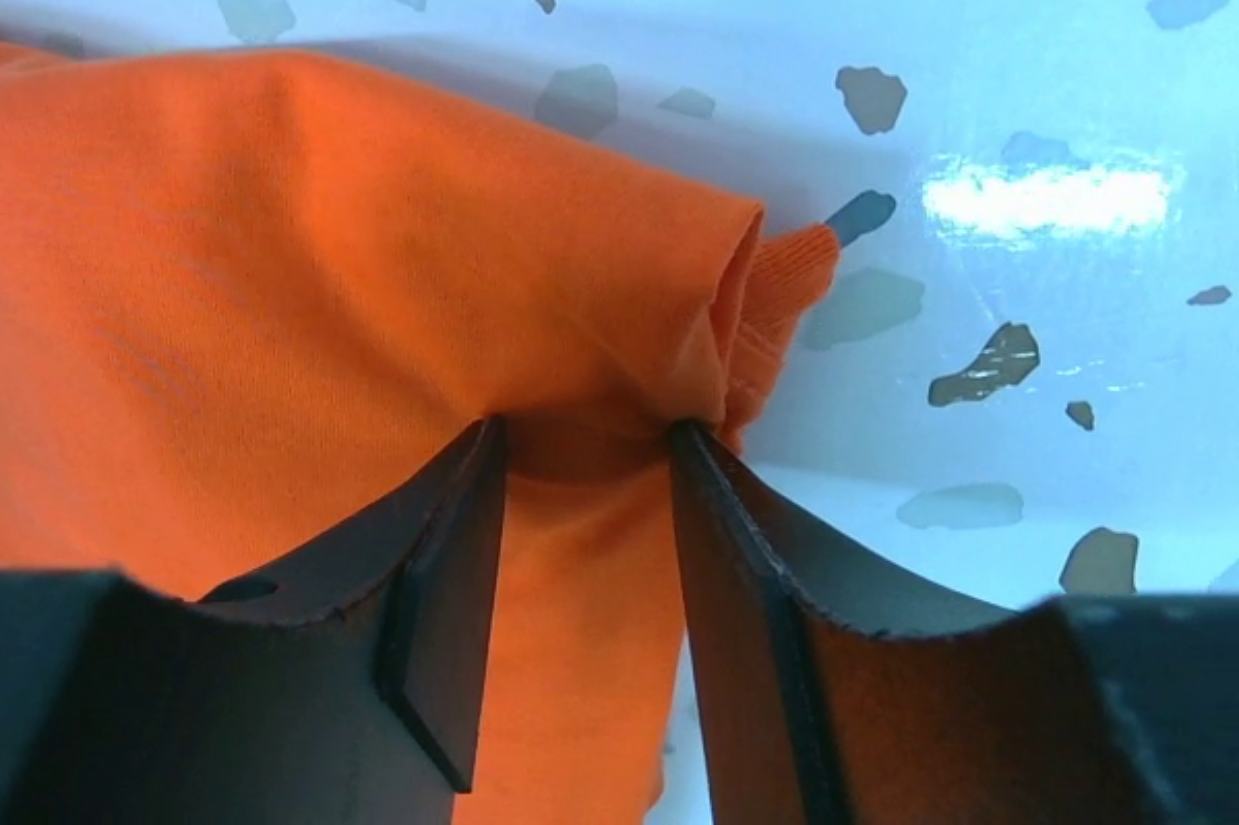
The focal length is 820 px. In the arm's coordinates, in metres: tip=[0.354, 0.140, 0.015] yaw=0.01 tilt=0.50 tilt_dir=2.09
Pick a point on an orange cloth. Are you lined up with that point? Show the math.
Orange cloth: at (226, 286)
Going straight down, the gripper lands at: (585, 439)
Error right in the picture ≈ -0.062 m
Error up in the picture ≈ 0.029 m
Picture right, in the arm's axes = (cos(yaw), sin(yaw)) = (cos(0.01), sin(0.01)) = (1.000, 0.010)
Picture up, in the arm's axes = (-sin(yaw), cos(yaw)) = (-0.010, 1.000)
Move = error right * picture right + error up * picture up = -0.062 * (1.000, 0.010) + 0.029 * (-0.010, 1.000) = (-0.062, 0.028) m
New position = tip + move = (0.354, 0.140) + (-0.062, 0.028) = (0.292, 0.168) m
Length of the move = sqrt((-0.062)^2 + 0.028^2) = 0.068 m
Lined up (within 0.02 m)? 0.068 >= 0.02, so no
